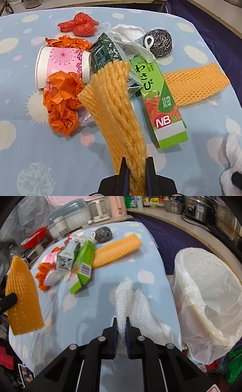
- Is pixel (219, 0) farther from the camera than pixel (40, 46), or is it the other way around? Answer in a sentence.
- The more distant is pixel (219, 0).
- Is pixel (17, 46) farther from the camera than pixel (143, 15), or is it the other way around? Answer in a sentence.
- The more distant is pixel (143, 15).
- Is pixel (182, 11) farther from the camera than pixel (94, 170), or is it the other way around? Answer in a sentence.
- The more distant is pixel (182, 11).
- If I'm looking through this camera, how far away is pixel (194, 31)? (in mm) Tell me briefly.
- Close to 496 millimeters.
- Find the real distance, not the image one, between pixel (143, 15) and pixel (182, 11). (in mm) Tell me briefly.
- About 399 millimeters, straight-line.
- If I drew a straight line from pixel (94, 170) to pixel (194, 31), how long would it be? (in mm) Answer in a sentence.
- They're about 467 millimeters apart.
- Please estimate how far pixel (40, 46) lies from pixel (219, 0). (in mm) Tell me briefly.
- Roughly 796 millimeters in a straight line.
